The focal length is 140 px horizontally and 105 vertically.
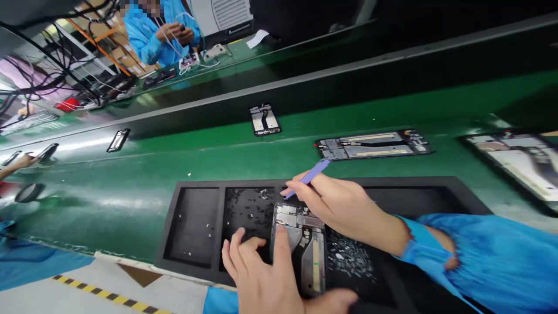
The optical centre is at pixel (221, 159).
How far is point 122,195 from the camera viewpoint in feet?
1.460

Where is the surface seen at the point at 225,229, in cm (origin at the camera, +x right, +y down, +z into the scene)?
(0.8, 19.0, 28.4)

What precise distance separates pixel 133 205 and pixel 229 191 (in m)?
0.302

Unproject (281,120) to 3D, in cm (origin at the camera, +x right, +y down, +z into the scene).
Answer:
(17.8, -15.4, 40.9)

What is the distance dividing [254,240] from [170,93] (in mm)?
2304

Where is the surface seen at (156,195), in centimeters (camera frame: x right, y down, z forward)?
(-18.5, 13.5, 40.0)

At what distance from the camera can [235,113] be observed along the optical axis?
2.253ft

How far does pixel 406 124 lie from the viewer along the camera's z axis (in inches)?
11.71

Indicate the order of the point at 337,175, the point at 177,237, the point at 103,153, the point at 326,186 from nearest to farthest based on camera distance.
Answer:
the point at 326,186
the point at 337,175
the point at 177,237
the point at 103,153

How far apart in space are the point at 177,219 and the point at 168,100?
2319mm

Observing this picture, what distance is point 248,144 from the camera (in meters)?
0.394

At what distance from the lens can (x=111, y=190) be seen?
1.554 ft

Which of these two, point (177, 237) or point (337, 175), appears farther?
point (177, 237)

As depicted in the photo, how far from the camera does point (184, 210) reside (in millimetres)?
337

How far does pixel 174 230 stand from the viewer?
31.8 centimetres

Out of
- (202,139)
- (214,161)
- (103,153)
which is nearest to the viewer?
(214,161)

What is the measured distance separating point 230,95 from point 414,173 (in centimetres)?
58.0

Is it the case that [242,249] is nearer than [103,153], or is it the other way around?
[242,249]

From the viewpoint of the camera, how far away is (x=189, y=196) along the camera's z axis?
35.3 cm

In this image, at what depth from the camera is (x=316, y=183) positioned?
17.0 centimetres

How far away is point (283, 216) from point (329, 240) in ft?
0.268

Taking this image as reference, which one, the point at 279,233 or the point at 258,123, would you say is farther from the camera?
the point at 258,123

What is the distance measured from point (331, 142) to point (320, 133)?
0.043 meters
